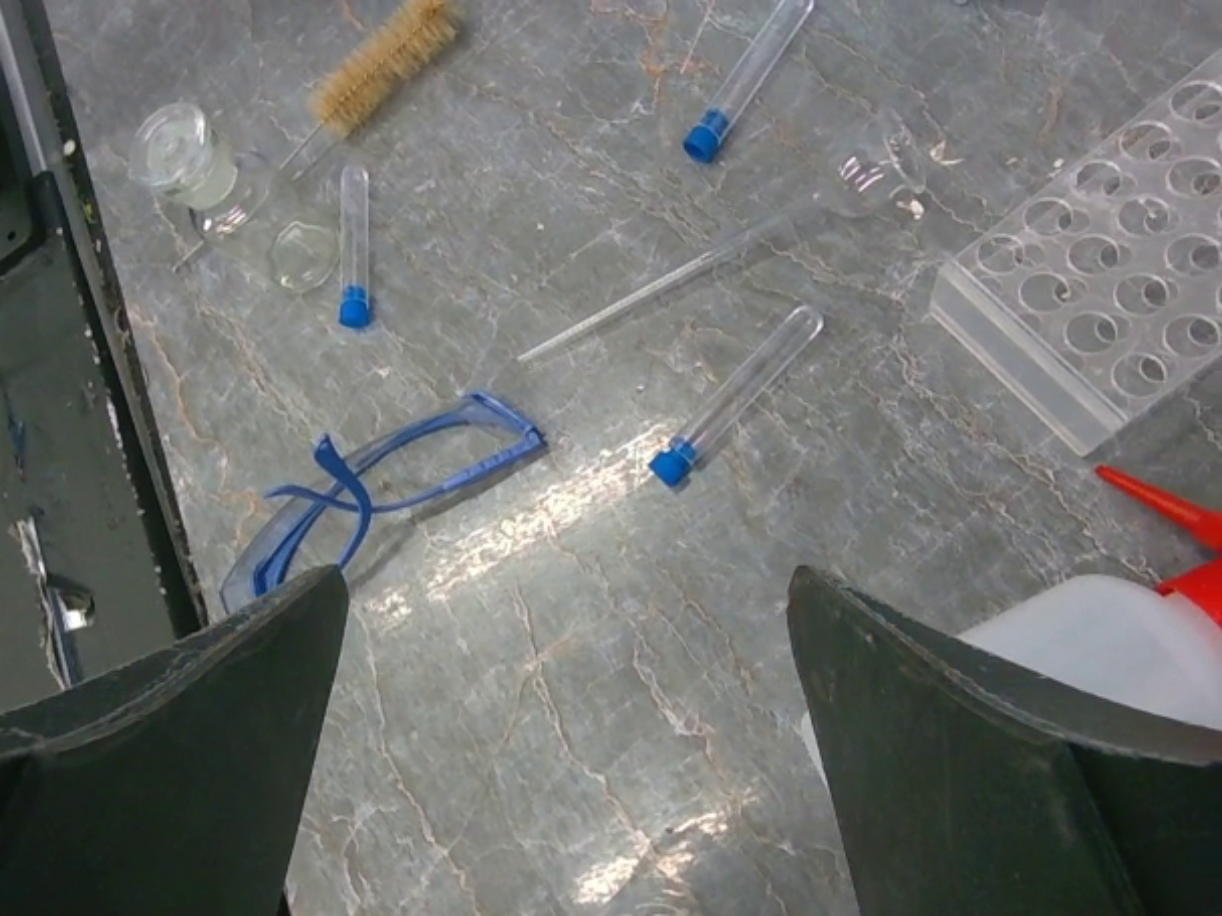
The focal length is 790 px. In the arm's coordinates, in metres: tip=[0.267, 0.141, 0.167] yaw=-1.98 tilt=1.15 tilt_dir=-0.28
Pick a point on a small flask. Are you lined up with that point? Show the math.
Small flask: at (248, 212)
Going straight down, the gripper lands at: (684, 645)
Error right in the image: about -0.178 m
Error up in the image: about 0.190 m
Image right, in the arm's axes = (cos(yaw), sin(yaw)) = (cos(-1.98), sin(-1.98)) = (-0.398, -0.917)
Image up, in the arm's axes = (-sin(yaw), cos(yaw)) = (0.917, -0.398)
Move = error right * image right + error up * image up = -0.178 * (-0.398, -0.917) + 0.190 * (0.917, -0.398) = (0.245, 0.088) m
Goal = tip + move = (0.267, 0.141) + (0.245, 0.088) = (0.512, 0.229) m
Length of the move = sqrt(0.245^2 + 0.088^2) = 0.260 m
Lined up (within 0.02 m)? 0.260 >= 0.02, so no
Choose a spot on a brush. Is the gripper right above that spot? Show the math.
Brush: at (419, 29)
Going straight down, the gripper lands at: (684, 645)
Error right in the image: about -0.112 m
Error up in the image: about 0.293 m
Image right, in the arm's axes = (cos(yaw), sin(yaw)) = (cos(-1.98), sin(-1.98)) = (-0.398, -0.917)
Image up, in the arm's axes = (-sin(yaw), cos(yaw)) = (0.917, -0.398)
Move = error right * image right + error up * image up = -0.112 * (-0.398, -0.917) + 0.293 * (0.917, -0.398) = (0.313, -0.014) m
Goal = tip + move = (0.267, 0.141) + (0.313, -0.014) = (0.580, 0.127) m
Length of the move = sqrt(0.313^2 + (-0.014)^2) = 0.313 m
Lined up (within 0.02 m)? 0.313 >= 0.02, so no
